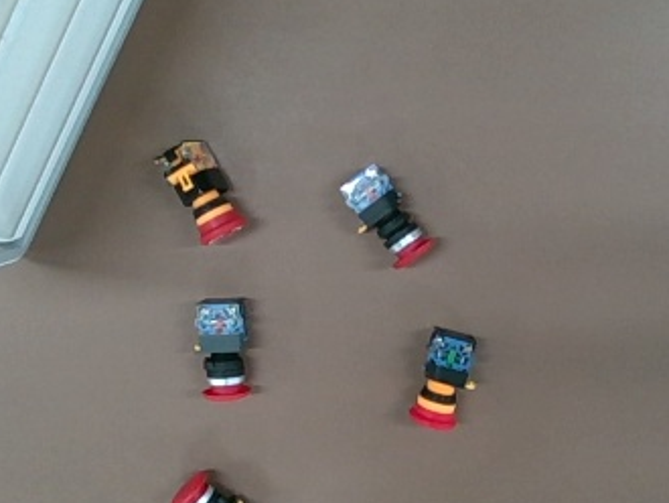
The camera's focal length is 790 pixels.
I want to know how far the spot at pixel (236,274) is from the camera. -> 63.4 cm.
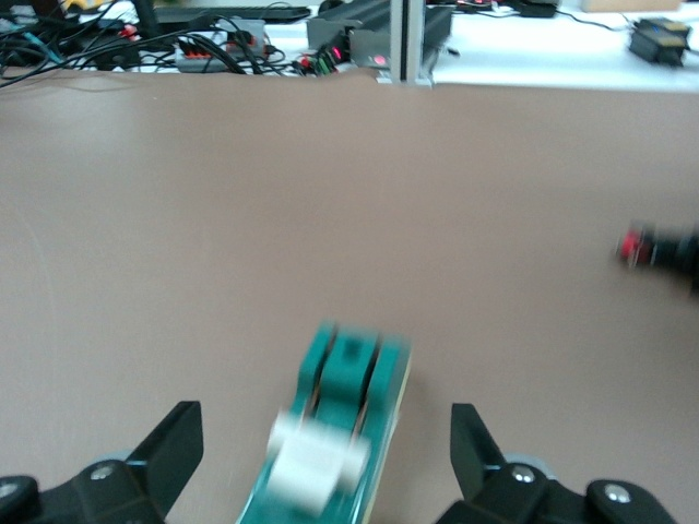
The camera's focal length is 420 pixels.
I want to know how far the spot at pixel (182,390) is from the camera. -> 23.5 cm.
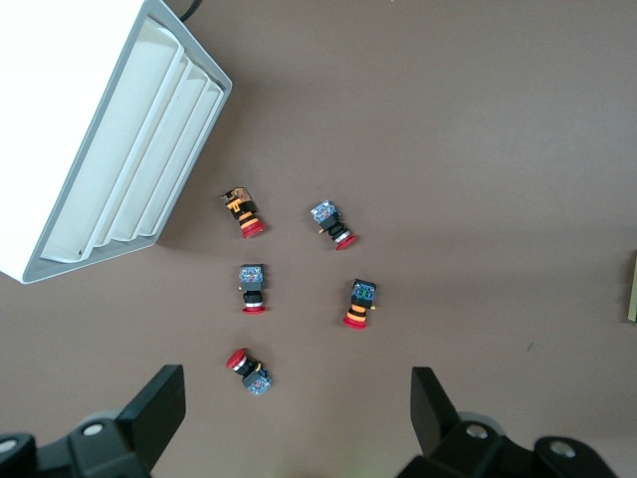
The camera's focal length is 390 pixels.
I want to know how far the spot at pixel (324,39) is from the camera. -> 58.7 cm.
